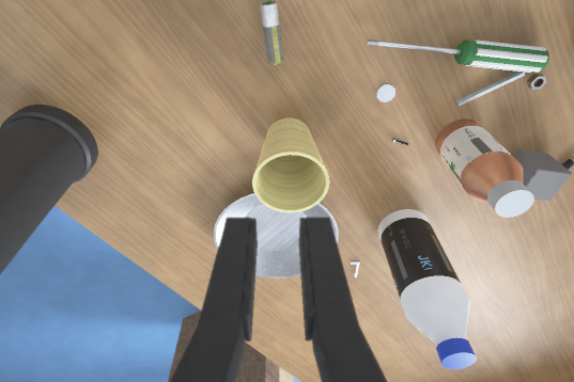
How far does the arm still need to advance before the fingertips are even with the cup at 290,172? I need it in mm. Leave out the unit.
220
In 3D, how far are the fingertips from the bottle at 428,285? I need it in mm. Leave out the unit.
303
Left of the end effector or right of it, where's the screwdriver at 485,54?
right
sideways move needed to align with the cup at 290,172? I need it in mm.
right: 13
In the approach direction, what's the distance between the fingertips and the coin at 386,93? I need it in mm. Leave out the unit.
249
